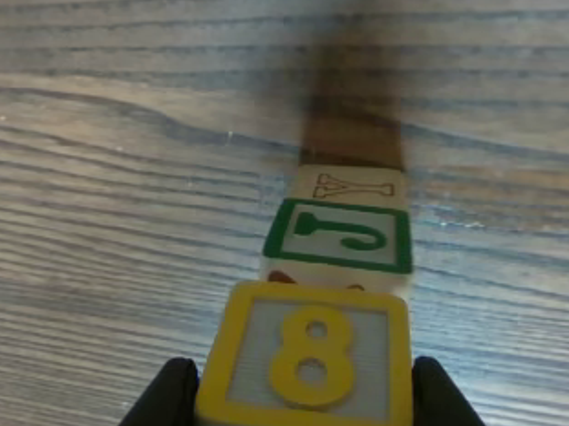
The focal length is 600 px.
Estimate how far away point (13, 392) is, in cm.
22.1
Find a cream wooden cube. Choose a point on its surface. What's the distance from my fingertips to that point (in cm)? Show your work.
Where the fingertips would meet: at (279, 394), depth ≈ 9.5 cm
Cream wooden cube: at (306, 399), depth ≈ 7.5 cm
Ahead = object depth - fingertip depth = 7.5 - 9.5 = -2.0 cm
Right of the fingertips ≈ 0.4 cm
Down from the fingertips ≈ -0.6 cm
Distance = sqrt(ahead^2 + right^2 + down^2) = sqrt((-2.0)^2 + 0.4^2 + (-0.6)^2) = 2.1 cm
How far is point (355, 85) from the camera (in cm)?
15.9
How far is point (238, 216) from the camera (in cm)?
17.9
